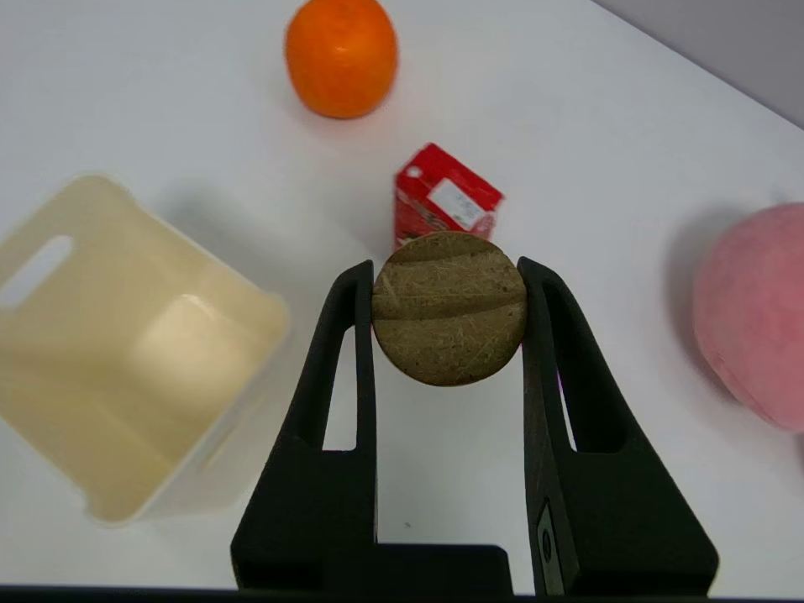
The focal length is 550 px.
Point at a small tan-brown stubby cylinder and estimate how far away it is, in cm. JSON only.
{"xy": [450, 293], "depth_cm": 9.8}
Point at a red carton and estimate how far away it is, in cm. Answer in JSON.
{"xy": [446, 198], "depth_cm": 26.0}
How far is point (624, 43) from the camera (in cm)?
41.1
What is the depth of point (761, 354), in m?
0.263
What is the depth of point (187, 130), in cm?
38.3
